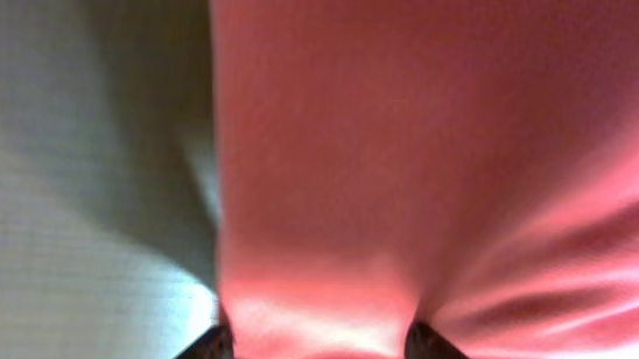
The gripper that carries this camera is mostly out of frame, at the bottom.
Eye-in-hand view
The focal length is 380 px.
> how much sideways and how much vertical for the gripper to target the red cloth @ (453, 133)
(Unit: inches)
Right: 1.2 inches, up: 2.0 inches.
